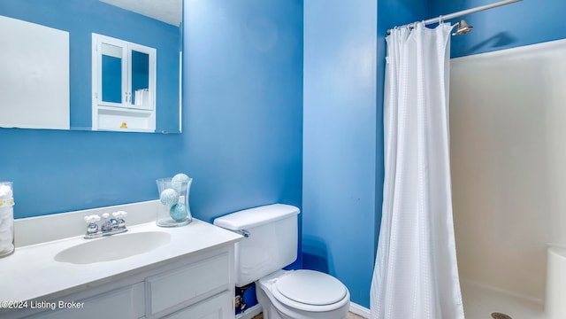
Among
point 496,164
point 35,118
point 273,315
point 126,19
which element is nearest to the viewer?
point 35,118

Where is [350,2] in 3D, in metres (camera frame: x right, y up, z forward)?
(0.46, 1.06, 1.85)

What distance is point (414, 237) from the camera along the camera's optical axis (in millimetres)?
1594

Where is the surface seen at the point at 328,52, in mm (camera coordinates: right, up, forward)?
(332, 777, 1990)

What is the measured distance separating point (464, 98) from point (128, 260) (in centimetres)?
236

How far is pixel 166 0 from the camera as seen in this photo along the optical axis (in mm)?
1362

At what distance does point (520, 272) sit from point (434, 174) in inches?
40.4

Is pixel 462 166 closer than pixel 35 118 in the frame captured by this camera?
No

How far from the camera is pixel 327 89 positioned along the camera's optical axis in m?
2.00

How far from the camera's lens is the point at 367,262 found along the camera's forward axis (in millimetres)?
1815

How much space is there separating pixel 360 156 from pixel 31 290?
1.66 metres

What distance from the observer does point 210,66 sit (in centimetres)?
155

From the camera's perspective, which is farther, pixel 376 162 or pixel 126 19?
pixel 376 162

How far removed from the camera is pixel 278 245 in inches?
64.4

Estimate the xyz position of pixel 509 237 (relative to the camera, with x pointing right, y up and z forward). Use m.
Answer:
(1.59, -0.55, 1.91)

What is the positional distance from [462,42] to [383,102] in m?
0.92

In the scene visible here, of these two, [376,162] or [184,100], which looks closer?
[184,100]

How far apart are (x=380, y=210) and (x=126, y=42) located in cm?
173

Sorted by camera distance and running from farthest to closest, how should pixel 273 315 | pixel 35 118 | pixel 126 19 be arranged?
1. pixel 273 315
2. pixel 126 19
3. pixel 35 118

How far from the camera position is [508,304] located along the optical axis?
184cm

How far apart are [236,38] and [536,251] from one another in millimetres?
2380

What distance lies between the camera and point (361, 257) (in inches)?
72.7

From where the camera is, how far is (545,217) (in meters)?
1.77
